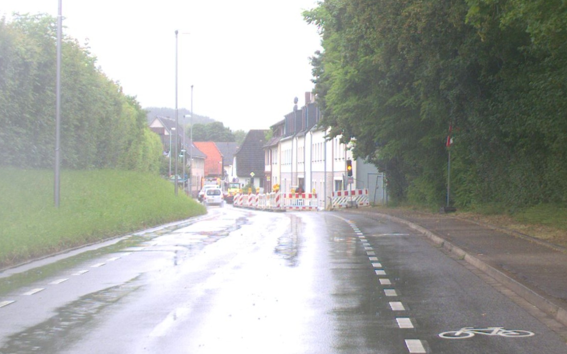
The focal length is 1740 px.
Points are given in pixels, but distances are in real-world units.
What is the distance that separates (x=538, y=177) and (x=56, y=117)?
1535 centimetres

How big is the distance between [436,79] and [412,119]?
12997 millimetres

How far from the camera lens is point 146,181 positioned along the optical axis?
61688mm

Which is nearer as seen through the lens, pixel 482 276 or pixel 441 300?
pixel 441 300

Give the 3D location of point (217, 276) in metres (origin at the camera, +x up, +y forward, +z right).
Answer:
(-1.30, 22.96, -0.86)

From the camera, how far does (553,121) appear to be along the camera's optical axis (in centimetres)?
3309

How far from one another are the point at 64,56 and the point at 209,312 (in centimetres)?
3231

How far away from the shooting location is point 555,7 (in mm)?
24210

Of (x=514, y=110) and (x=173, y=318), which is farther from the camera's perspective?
(x=514, y=110)

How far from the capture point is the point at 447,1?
33.9 meters

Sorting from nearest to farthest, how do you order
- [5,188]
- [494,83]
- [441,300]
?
[441,300]
[5,188]
[494,83]

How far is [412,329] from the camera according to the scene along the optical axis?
1551 cm

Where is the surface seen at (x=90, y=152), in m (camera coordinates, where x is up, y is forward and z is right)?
(0.82, 59.45, -6.55)

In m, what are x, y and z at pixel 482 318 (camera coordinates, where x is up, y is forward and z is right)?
(-1.33, 16.40, 1.87)

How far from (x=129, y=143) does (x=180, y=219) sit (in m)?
21.4

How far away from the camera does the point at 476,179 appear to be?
185 ft

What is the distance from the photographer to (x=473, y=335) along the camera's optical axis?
1493 centimetres

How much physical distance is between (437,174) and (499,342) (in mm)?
57850

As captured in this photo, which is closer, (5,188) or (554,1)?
(554,1)

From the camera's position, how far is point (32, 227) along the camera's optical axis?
1173 inches

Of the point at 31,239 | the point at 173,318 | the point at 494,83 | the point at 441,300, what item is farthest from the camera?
the point at 494,83

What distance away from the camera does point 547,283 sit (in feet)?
65.9

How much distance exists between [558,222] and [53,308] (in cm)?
1894
